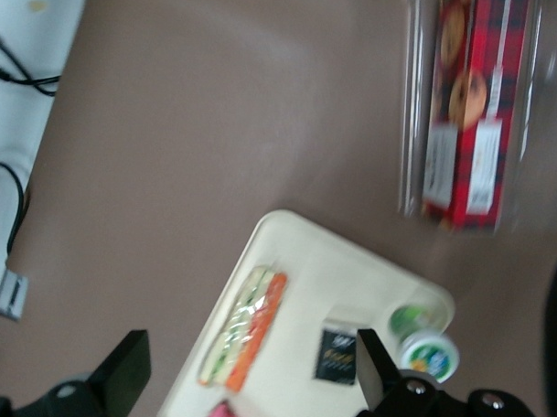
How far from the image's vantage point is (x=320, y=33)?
15.73 inches

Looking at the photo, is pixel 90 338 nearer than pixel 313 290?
No

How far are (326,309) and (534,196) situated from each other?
280 millimetres

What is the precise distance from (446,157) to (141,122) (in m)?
0.351

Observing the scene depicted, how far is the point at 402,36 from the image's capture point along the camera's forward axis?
15.38 inches

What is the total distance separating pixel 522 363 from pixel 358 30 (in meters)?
0.457

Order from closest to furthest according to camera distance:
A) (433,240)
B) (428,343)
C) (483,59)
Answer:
(483,59)
(428,343)
(433,240)

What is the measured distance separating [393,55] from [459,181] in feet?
0.580

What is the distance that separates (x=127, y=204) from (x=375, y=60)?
13.85 inches

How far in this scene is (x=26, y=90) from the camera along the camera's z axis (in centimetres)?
44.1

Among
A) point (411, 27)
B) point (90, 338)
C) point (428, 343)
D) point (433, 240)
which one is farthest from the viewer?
point (90, 338)

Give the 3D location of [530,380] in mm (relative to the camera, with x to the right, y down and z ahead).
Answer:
(323, 221, 445)

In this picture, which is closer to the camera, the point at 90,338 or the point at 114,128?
the point at 114,128

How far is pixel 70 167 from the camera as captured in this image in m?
0.458

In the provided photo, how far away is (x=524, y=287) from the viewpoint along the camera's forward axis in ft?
1.393

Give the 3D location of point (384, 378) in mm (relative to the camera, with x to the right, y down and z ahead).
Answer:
(32, 51, 104)

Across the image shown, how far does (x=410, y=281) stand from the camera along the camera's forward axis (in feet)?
1.427

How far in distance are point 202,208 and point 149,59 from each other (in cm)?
19.1

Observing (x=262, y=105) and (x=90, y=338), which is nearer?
(x=262, y=105)

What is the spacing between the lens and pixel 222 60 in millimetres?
416

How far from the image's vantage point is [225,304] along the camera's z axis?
1.534 ft

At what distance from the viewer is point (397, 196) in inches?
16.59

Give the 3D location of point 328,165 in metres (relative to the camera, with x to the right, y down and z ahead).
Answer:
(0.060, -0.052, 0.424)
